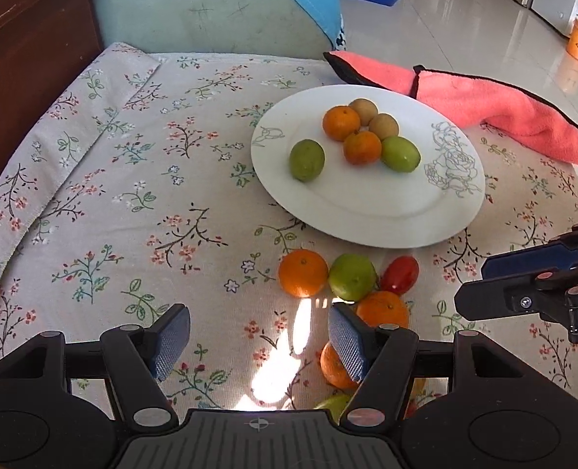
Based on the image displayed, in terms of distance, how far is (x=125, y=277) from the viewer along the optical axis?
0.229m

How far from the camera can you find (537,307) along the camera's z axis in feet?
0.409

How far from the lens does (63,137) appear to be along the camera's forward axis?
28.6 cm

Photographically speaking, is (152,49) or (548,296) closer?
(548,296)

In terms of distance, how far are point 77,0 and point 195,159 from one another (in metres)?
0.268

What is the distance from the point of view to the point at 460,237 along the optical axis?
0.263m

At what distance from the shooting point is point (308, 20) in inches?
15.55

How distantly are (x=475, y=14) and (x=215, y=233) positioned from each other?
2.229 metres

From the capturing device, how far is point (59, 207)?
26.8cm

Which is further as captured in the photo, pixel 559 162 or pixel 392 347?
pixel 559 162

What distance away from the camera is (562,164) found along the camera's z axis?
343 mm

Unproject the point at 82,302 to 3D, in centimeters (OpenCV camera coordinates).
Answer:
(-13.9, 4.7, 21.7)

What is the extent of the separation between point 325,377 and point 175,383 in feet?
0.282

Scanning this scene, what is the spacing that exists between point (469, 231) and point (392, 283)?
3.80 inches

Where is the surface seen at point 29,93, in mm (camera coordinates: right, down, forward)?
(-248, -136, 267)

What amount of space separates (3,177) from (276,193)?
228 millimetres

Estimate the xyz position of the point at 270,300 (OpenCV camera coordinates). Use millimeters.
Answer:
(-11, 42, 229)

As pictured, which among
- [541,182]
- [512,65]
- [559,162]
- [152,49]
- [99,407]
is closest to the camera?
[99,407]

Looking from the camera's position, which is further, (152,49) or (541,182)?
(152,49)

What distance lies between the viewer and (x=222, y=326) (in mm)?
217

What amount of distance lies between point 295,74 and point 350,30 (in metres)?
1.092

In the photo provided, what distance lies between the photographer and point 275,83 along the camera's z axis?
1.304ft

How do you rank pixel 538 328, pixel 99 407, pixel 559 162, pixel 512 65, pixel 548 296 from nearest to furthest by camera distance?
pixel 548 296
pixel 99 407
pixel 538 328
pixel 559 162
pixel 512 65
